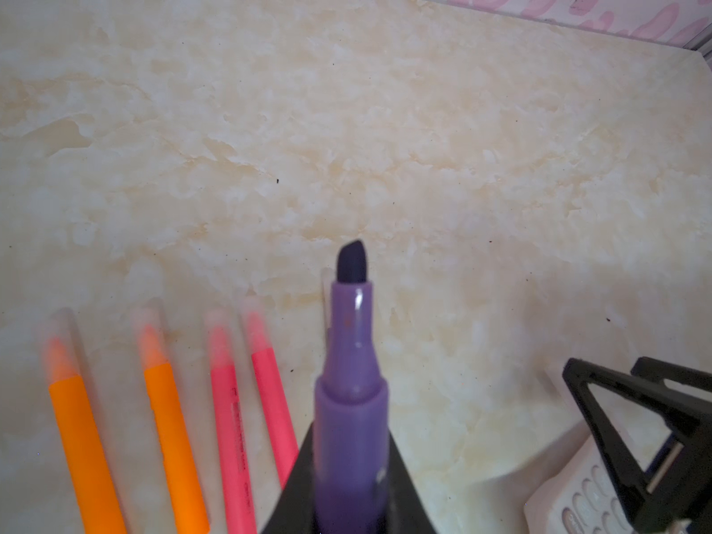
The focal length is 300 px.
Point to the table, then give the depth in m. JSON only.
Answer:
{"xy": [346, 115], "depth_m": 0.291}

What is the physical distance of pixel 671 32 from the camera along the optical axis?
20.11 inches

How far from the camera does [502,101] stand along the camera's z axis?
35.2cm

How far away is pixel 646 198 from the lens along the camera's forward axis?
0.36 m

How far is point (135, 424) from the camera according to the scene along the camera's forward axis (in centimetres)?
17.7

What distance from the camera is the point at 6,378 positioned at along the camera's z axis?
168mm

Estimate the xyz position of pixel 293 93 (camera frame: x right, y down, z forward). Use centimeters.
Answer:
(-6.1, -15.5, 28.4)

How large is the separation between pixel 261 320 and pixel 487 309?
0.19 metres

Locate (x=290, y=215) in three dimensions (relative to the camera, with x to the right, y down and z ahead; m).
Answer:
(-0.054, -0.039, 0.245)

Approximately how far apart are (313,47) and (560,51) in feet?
1.12

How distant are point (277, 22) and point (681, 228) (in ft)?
1.63

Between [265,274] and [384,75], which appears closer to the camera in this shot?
[265,274]

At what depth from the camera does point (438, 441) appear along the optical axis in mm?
218

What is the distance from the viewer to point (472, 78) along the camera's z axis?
352 millimetres

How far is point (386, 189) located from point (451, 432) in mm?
192

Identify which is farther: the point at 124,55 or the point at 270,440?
the point at 124,55

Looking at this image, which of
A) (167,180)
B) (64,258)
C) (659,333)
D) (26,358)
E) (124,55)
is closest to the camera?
(26,358)

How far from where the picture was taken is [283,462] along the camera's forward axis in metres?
0.18
